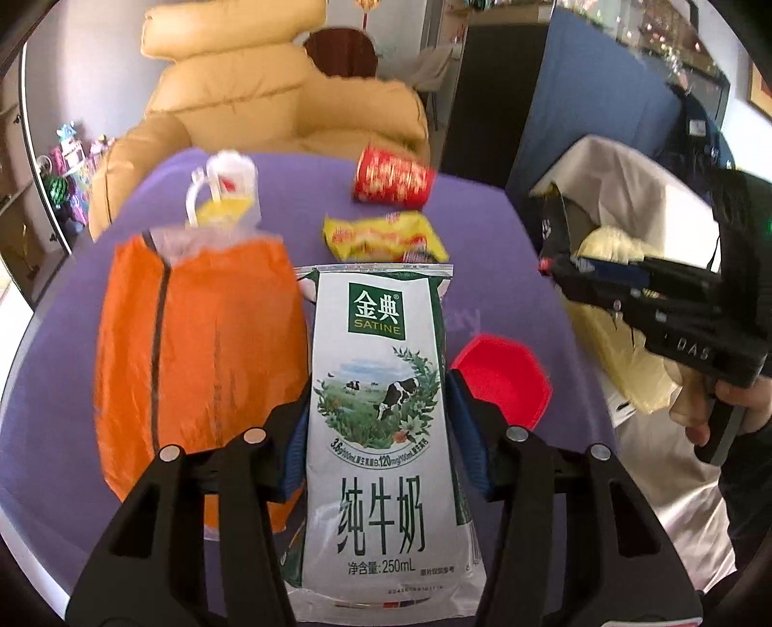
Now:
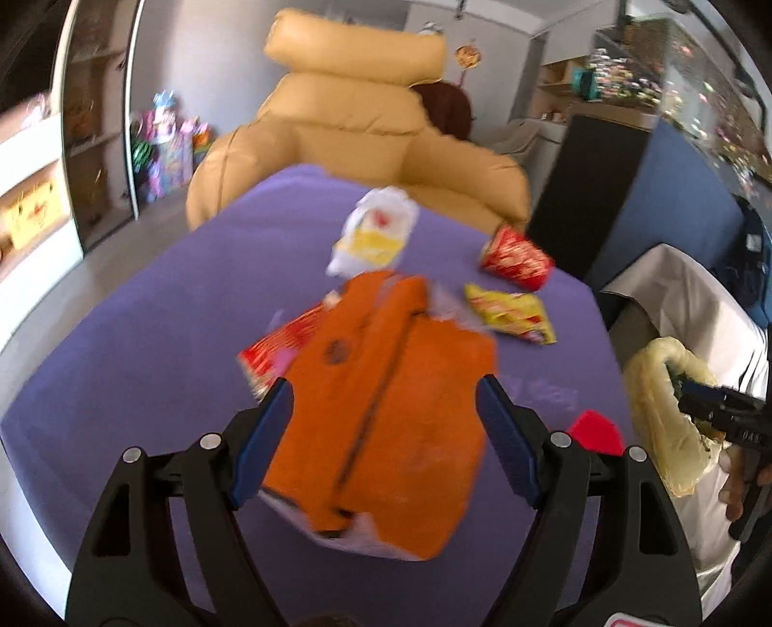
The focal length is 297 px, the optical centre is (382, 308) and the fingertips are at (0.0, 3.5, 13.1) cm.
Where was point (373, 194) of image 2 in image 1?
[211, 161]
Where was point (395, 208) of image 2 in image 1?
[232, 168]
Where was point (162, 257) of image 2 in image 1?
[61, 291]
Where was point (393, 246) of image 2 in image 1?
[243, 205]
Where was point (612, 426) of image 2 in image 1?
[522, 350]
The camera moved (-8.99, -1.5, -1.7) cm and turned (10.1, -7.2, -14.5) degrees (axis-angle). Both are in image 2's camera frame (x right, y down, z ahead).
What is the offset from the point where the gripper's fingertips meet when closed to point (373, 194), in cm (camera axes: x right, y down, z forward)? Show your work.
Same point in image 1: (211, 161)
Lens distortion: too large to triangulate
Estimated depth ~ 28.5 cm
Right of the camera ~ -0.9 cm
Down from the camera ~ -11.5 cm
From the fingertips = (right, down, depth) - fingertips = (-0.9, -11.5, 28.5) - (0.0, 3.5, 13.1) = (-0.9, -15.0, 15.4) cm
Would closing now pinch that exact spot? no
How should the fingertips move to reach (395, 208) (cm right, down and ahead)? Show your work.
Same point in image 1: (232, 168)
Lens distortion: too large to triangulate
Estimated depth ~ 28.7 cm
Right of the camera ~ 1.3 cm
Down from the camera ~ -10.1 cm
From the fingertips = (right, down, depth) - fingertips = (1.3, -10.1, 28.7) - (0.0, 3.5, 13.1) = (1.3, -13.6, 15.6) cm
Would closing now pinch that exact spot? no
